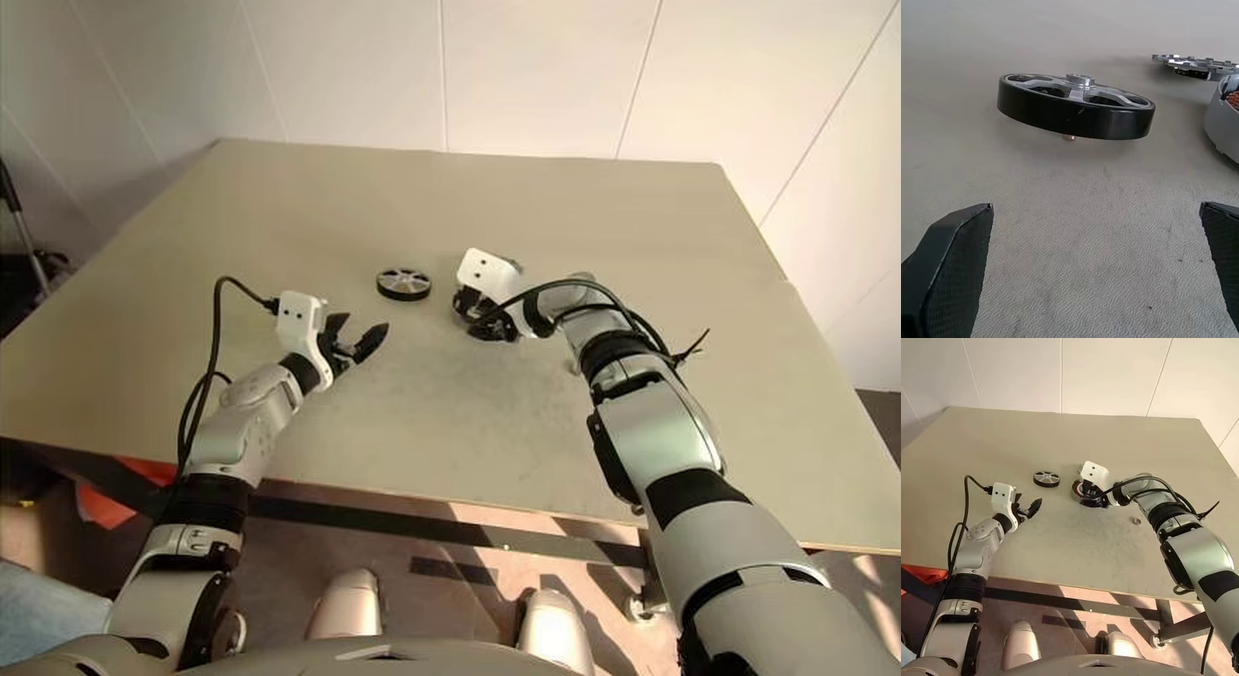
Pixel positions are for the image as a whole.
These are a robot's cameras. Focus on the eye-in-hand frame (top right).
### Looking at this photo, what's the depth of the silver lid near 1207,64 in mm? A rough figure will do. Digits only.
272

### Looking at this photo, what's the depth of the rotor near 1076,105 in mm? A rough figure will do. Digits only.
145

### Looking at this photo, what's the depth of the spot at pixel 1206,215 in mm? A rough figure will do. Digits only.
99

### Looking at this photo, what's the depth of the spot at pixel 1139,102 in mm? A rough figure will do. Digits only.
197

